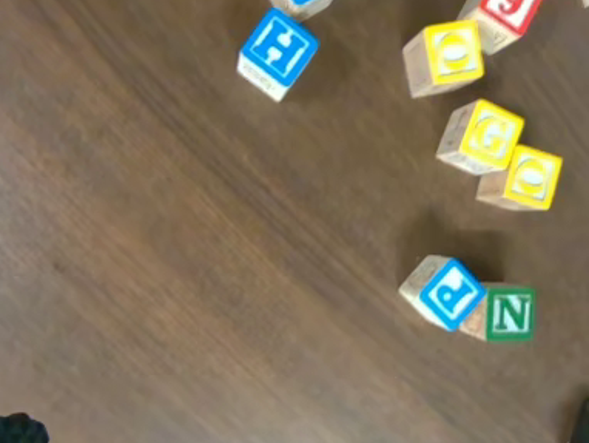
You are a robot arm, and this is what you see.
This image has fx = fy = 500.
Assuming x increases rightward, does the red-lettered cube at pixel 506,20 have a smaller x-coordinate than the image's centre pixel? No.
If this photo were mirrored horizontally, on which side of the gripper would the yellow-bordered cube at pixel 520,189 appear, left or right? Left.
